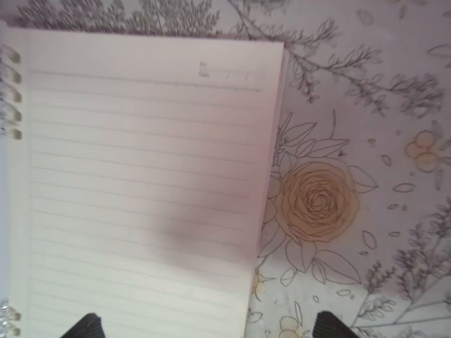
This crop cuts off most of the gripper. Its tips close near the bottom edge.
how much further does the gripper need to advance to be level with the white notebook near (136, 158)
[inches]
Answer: Approx. 2.5 inches.
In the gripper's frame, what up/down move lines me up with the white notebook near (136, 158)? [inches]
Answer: Up: 1.8 inches.
